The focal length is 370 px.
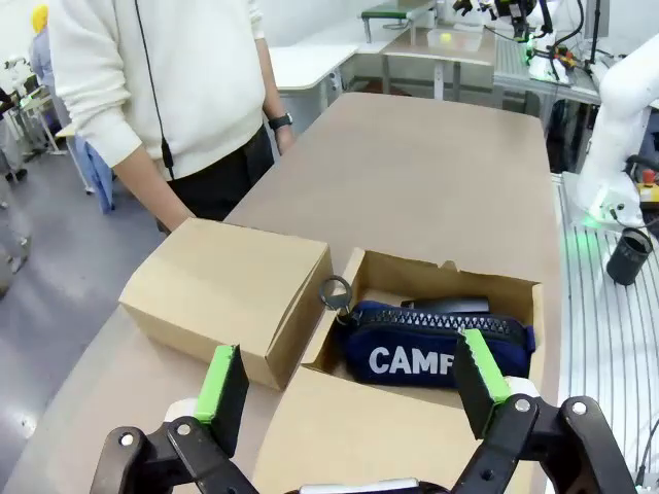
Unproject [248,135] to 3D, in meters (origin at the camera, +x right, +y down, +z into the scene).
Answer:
(-0.183, -0.265, 0.805)

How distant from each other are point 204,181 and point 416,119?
2.034 feet

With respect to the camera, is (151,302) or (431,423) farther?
(151,302)

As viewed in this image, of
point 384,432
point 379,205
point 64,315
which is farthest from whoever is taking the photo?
point 64,315

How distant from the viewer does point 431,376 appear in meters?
0.42

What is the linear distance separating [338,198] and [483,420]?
658 millimetres

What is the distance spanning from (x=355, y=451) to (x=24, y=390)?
5.679ft

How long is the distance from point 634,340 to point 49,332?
216.7cm

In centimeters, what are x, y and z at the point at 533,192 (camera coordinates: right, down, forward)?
(45.9, -13.3, 74.6)

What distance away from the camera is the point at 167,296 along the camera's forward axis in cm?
44.1

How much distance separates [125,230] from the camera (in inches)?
77.22

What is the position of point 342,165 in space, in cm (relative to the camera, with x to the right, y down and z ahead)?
(2.9, -19.7, 82.8)

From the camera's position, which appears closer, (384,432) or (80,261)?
(384,432)

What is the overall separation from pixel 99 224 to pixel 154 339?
1.93 meters

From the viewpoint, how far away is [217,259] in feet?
1.61

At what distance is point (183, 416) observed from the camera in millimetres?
94

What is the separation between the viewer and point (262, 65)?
2.629 ft

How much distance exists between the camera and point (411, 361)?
0.41 metres

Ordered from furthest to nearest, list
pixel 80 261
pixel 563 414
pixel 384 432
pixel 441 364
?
pixel 80 261 > pixel 441 364 > pixel 384 432 > pixel 563 414

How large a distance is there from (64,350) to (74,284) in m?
0.43

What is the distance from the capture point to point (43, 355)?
52.79 inches

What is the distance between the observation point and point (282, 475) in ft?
0.98

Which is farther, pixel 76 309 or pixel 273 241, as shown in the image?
pixel 76 309
